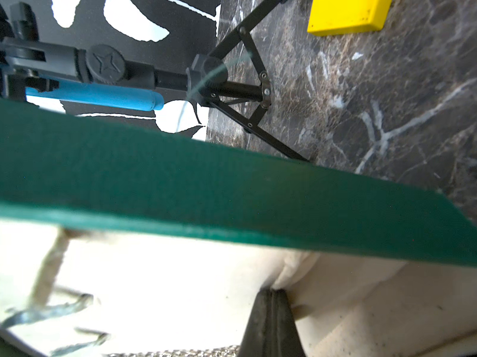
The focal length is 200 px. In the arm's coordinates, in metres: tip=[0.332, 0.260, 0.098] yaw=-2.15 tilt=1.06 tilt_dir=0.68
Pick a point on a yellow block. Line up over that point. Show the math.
Yellow block: pixel (348, 15)
Spot straight below the gripper: (380, 248)
Offset right in the picture: about -0.031 m
Offset up in the picture: about 0.144 m
Picture right, in the arm's axes = (cos(yaw), sin(yaw)) = (cos(-2.15), sin(-2.15)) = (-0.547, -0.837)
Picture up, in the arm's axes = (-sin(yaw), cos(yaw)) = (0.837, -0.547)
Move = offset right * picture right + offset up * picture up = -0.031 * (-0.547, -0.837) + 0.144 * (0.837, -0.547) = (0.137, -0.053) m
Target = tip + move = (0.332, 0.260) + (0.137, -0.053) = (0.469, 0.207) m
Distance to move = sqrt(0.137^2 + (-0.053)^2) = 0.147 m
Lined up already (within 0.02 m)? 0.147 >= 0.02, so no
